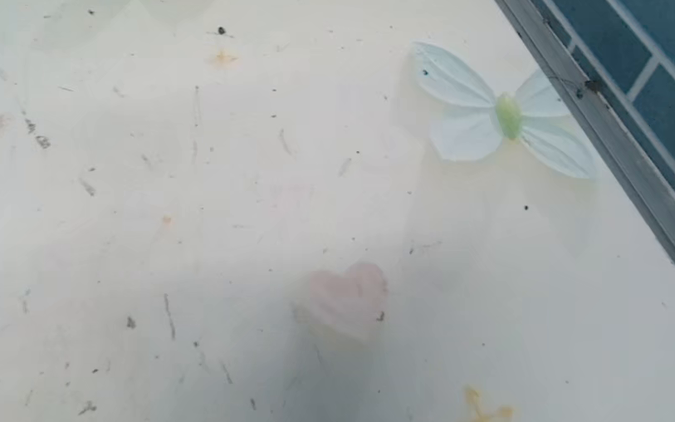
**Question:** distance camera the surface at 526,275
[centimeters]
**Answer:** around 26.2 centimeters

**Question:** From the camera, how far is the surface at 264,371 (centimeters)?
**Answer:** around 22.2 centimeters

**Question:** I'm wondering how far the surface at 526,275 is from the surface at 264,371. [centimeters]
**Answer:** around 12.3 centimeters

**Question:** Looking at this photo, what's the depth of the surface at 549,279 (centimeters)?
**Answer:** around 26.3 centimeters

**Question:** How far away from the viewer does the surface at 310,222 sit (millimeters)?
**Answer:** around 260 millimeters

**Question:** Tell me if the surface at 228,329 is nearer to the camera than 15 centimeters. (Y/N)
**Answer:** N

